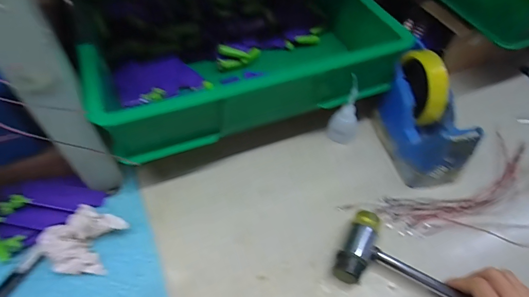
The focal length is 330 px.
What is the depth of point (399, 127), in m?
0.394
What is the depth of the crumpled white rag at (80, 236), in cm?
35.8
